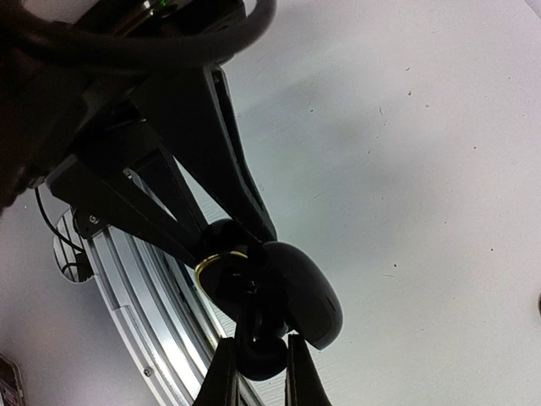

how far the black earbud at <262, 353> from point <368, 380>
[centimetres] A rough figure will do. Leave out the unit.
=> 26
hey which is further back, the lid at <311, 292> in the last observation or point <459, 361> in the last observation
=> point <459, 361> in the last observation
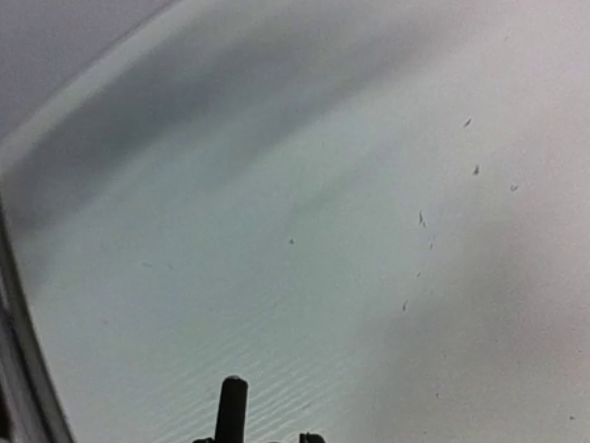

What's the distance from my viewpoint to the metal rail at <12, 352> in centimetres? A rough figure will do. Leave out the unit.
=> 31
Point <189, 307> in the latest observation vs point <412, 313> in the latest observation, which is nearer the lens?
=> point <412, 313> in the latest observation
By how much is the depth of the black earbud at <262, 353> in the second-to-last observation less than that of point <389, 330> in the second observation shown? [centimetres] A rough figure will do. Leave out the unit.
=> 17
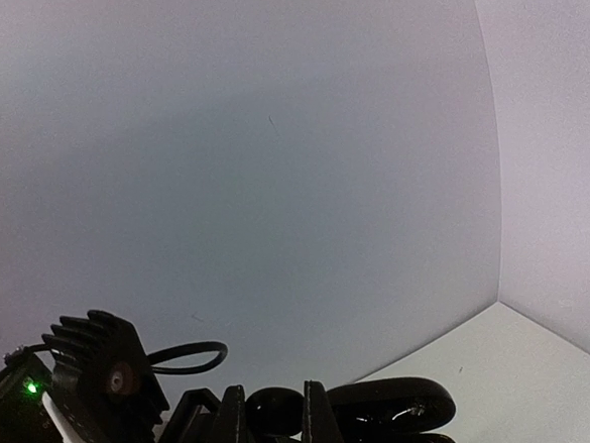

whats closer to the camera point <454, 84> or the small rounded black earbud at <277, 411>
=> small rounded black earbud at <277, 411>
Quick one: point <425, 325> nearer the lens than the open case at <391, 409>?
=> no
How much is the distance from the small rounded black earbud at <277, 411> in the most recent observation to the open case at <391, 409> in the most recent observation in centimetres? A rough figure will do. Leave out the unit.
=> 4
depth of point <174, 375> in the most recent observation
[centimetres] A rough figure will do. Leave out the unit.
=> 44
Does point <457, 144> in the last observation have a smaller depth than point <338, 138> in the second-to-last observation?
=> no
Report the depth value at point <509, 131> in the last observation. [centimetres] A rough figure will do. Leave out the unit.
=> 51
